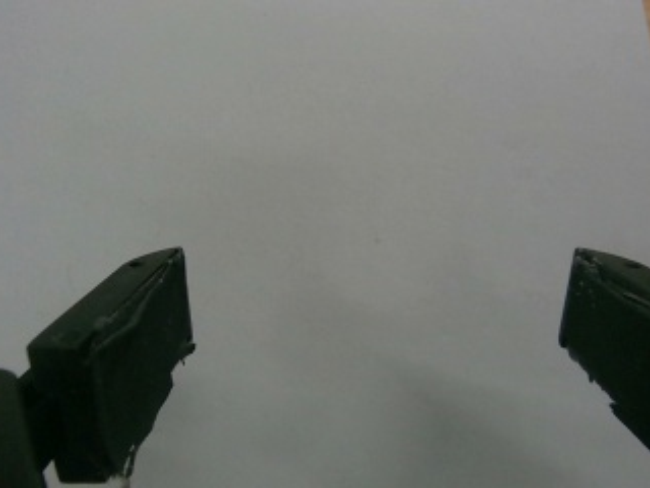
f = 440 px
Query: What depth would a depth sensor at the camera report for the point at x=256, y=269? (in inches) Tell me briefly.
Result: The point at x=256, y=269 sits about 5.9 inches away.
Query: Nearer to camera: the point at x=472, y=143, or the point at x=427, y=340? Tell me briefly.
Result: The point at x=427, y=340 sits closer.
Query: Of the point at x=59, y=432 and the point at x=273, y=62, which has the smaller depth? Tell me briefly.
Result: The point at x=59, y=432 is closer to the camera.
